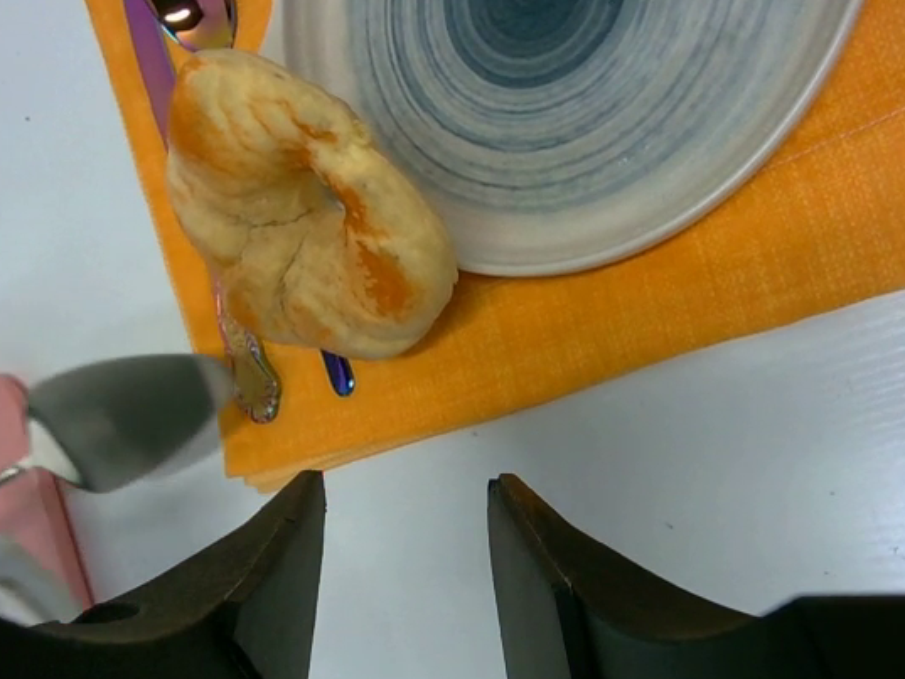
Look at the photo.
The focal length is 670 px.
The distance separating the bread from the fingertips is 11.1 cm.
